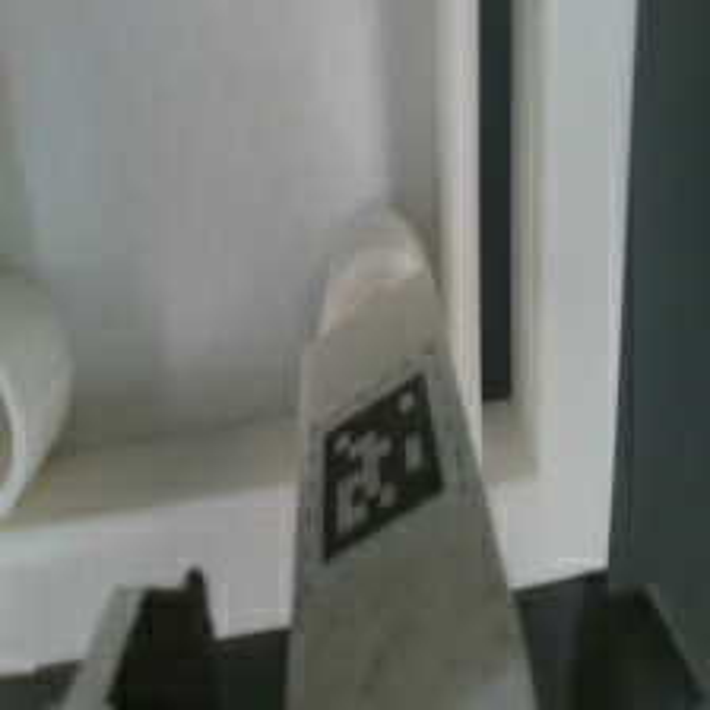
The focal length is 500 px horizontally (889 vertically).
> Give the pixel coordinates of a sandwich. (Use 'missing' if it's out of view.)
missing
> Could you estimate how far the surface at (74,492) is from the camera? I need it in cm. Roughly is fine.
15 centimetres.
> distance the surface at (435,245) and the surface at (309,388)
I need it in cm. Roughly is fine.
6 centimetres.
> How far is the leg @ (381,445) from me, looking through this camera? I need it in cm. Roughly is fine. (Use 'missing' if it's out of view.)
9 centimetres.
